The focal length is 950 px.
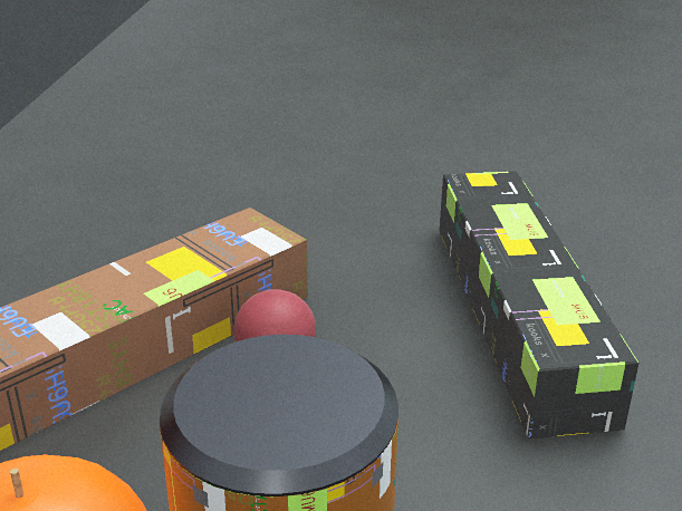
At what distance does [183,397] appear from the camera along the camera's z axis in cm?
26.3

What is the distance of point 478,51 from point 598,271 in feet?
1.253

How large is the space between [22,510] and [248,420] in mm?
89

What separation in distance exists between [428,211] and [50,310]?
0.257m

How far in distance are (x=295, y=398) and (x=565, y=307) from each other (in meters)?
0.220

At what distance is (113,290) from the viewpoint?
1.511 feet

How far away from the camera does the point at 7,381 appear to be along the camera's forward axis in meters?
0.408

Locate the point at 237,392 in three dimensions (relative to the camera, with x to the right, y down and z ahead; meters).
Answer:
(-0.029, 0.038, 0.265)

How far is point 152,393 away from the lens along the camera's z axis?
0.455 meters

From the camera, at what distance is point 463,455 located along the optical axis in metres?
0.418

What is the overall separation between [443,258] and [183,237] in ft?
0.508

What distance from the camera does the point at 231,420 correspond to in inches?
10.06

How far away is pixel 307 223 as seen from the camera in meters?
0.596

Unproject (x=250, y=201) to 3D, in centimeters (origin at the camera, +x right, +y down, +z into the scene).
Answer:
(-5.8, -3.5, 62.0)

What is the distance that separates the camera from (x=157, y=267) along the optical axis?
1.571 ft

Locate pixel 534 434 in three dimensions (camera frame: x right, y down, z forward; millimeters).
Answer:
(87, 81, 425)

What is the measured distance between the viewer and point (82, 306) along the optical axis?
1.473 feet

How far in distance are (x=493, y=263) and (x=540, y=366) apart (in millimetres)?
85
